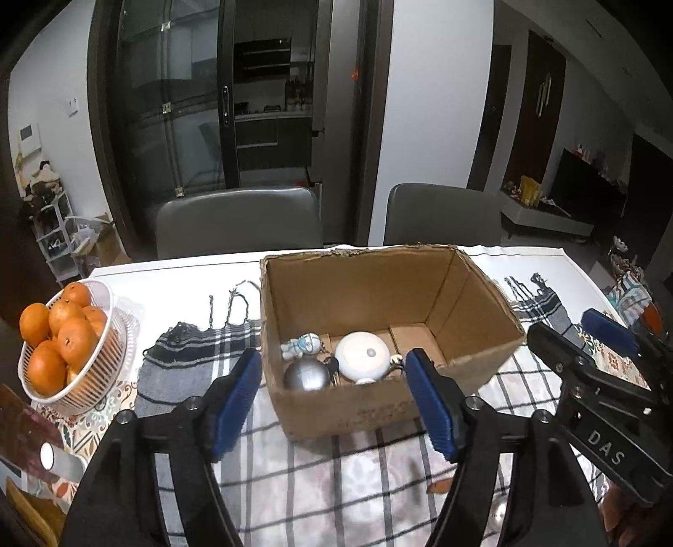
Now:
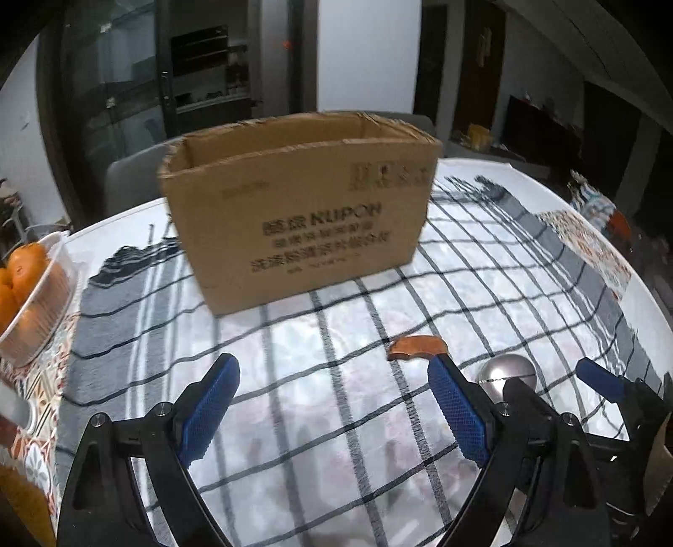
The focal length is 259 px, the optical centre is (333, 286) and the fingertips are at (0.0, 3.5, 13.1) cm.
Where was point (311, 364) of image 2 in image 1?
[370, 492]
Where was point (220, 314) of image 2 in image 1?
[296, 440]
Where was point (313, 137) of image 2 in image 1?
[403, 271]
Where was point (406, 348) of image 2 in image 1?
[441, 488]
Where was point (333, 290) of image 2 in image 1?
[395, 428]
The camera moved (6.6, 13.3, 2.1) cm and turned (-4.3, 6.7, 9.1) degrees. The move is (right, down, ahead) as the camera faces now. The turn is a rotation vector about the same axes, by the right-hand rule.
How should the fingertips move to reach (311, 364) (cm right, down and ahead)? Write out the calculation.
In image 1: (370, 492)
Lens distortion: too large to triangulate
Depth ≈ 21.1 cm
Right of the camera ≈ -1.8 cm
Down from the camera ≈ 6.6 cm
From the fingertips = (right, down, depth) - fingertips = (-1.8, 6.6, 21.1) - (0.0, 3.5, 13.1) = (-1.8, 3.1, 8.0) cm
Between the fingers? no
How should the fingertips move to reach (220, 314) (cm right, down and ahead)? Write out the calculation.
In image 1: (296, 440)
Lens distortion: too large to triangulate
Depth ≈ 24.2 cm
Right of the camera ≈ -11.3 cm
Down from the camera ≈ 2.9 cm
From the fingertips = (right, down, depth) - fingertips = (-11.3, 2.9, 24.2) - (0.0, 3.5, 13.1) = (-11.3, -0.6, 11.1) cm
Between the fingers? no
